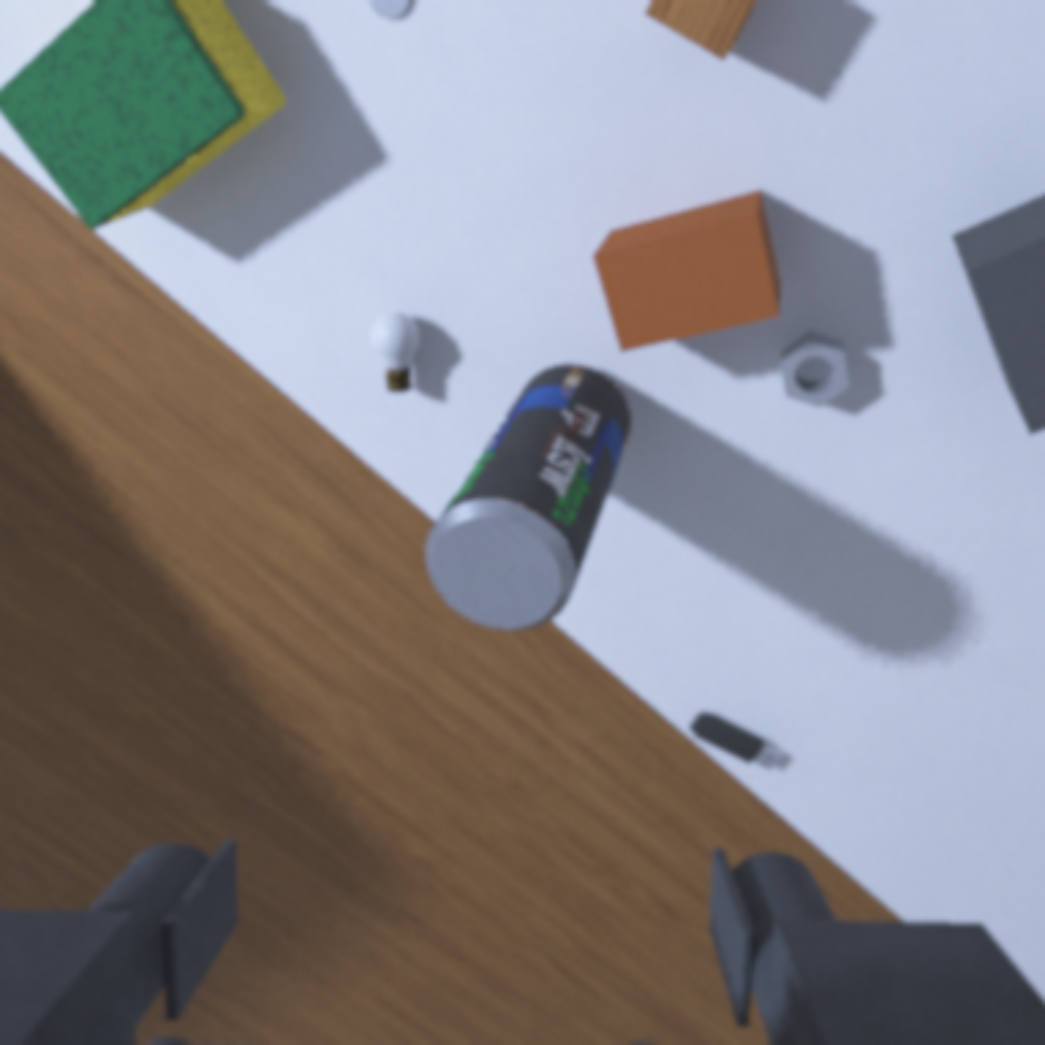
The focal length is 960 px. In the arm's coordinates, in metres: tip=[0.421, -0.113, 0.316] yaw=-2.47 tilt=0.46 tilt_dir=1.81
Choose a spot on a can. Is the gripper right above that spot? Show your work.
Can: at (532, 502)
Where the gripper would land: (685, 292)
Error right in the picture ≈ -0.038 m
Error up in the picture ≈ -0.049 m
Picture right, in the arm's axes = (cos(yaw), sin(yaw)) = (cos(-2.47), sin(-2.47)) = (-0.783, -0.622)
Picture up, in the arm's axes = (-sin(yaw), cos(yaw)) = (0.622, -0.783)
Move = error right * picture right + error up * picture up = -0.038 * (-0.783, -0.622) + (-0.049) * (0.622, -0.783) = (-0.001, 0.062) m
Target = tip + move = (0.421, -0.113) + (-0.001, 0.062) = (0.420, -0.051) m
Distance to move = sqrt((-0.001)^2 + 0.062^2) = 0.062 m
Lined up (within 0.02 m)? 0.062 >= 0.02, so no
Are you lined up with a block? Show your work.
Block: at (689, 273)
Where the gripper would land: (685, 292)
Error right in the picture ≈ 0.001 m
Error up in the picture ≈ 0.007 m
Picture right, in the arm's axes = (cos(yaw), sin(yaw)) = (cos(-2.47), sin(-2.47)) = (-0.783, -0.622)
Picture up, in the arm's axes = (-sin(yaw), cos(yaw)) = (0.622, -0.783)
Move = error right * picture right + error up * picture up = 0.001 * (-0.783, -0.622) + 0.007 * (0.622, -0.783) = (0.004, -0.006) m
Target = tip + move = (0.421, -0.113) + (0.004, -0.006) = (0.425, -0.119) m
Distance to move = sqrt(0.004^2 + (-0.006)^2) = 0.007 m
Lined up (within 0.02 m)? 0.007 < 0.02, so yes
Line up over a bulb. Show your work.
Bulb: at (395, 349)
Where the gripper would land: (685, 292)
Error right in the picture ≈ -0.125 m
Error up in the picture ≈ -0.043 m
Picture right, in the arm's axes = (cos(yaw), sin(yaw)) = (cos(-2.47), sin(-2.47)) = (-0.783, -0.622)
Picture up, in the arm's axes = (-sin(yaw), cos(yaw)) = (0.622, -0.783)
Move = error right * picture right + error up * picture up = -0.125 * (-0.783, -0.622) + (-0.043) * (0.622, -0.783) = (0.071, 0.111) m
Target = tip + move = (0.421, -0.113) + (0.071, 0.111) = (0.492, -0.002) m
Distance to move = sqrt(0.071^2 + 0.111^2) = 0.132 m
Lined up before the move (within 0.02 m)? 0.132 >= 0.02, so no
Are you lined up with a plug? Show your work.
Plug: at (736, 741)
Where the gripper would land: (685, 292)
Error right in the picture ≈ 0.047 m
Error up in the picture ≈ -0.248 m
Picture right, in the arm's axes = (cos(yaw), sin(yaw)) = (cos(-2.47), sin(-2.47)) = (-0.783, -0.622)
Picture up, in the arm's axes = (-sin(yaw), cos(yaw)) = (0.622, -0.783)
Move = error right * picture right + error up * picture up = 0.047 * (-0.783, -0.622) + (-0.248) * (0.622, -0.783) = (-0.191, 0.165) m
Target = tip + move = (0.421, -0.113) + (-0.191, 0.165) = (0.230, 0.052) m
Distance to move = sqrt((-0.191)^2 + 0.165^2) = 0.252 m
Lined up (within 0.02 m)? 0.252 >= 0.02, so no
